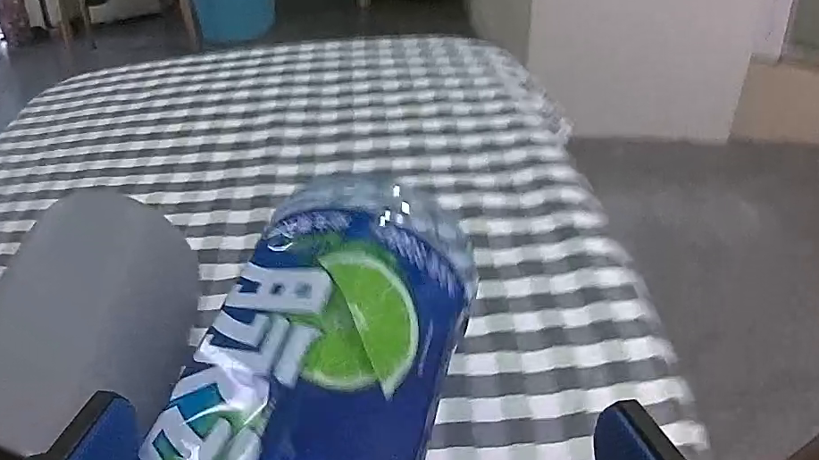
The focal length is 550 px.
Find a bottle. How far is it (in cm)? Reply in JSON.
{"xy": [315, 400], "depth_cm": 11.4}
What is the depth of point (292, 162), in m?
0.295
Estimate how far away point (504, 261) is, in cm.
22.8
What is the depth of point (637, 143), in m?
1.246
